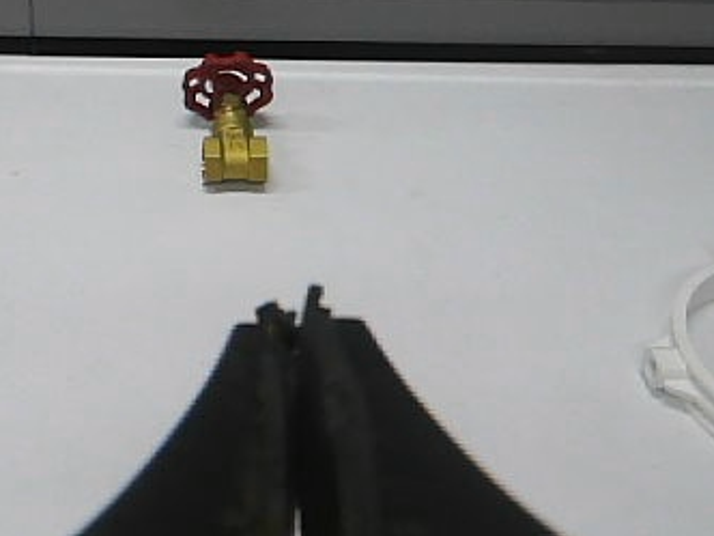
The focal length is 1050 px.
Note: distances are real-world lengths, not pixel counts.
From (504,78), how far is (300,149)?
0.528ft

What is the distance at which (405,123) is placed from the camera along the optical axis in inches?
24.61

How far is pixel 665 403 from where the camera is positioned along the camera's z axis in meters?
0.48

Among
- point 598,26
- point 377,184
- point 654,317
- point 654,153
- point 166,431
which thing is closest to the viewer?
point 166,431

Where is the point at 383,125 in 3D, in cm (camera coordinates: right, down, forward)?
(1.6, -8.4, 62.3)

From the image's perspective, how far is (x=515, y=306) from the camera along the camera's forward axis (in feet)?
1.71

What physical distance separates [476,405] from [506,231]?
124 mm

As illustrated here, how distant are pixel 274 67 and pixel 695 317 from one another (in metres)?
0.29

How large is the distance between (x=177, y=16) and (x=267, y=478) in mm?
581

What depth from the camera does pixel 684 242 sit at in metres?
0.57

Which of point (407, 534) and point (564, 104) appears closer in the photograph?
point (407, 534)

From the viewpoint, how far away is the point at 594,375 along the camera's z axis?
49.2 cm

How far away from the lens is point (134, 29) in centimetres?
63.7

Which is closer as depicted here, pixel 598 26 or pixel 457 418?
pixel 457 418

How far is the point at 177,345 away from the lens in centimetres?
47.4

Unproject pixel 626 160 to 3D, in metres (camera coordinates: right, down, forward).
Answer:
(0.156, -0.063, 0.621)

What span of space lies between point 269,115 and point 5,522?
297 mm

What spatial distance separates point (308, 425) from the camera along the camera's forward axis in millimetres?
115

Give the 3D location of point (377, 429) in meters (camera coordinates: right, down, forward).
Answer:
(0.002, 0.014, 0.096)

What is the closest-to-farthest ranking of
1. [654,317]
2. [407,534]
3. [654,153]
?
[407,534] < [654,317] < [654,153]

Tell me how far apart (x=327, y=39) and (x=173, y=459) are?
59.5 centimetres

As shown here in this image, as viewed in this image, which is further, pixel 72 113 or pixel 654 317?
pixel 72 113

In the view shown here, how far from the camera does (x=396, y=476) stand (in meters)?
0.09
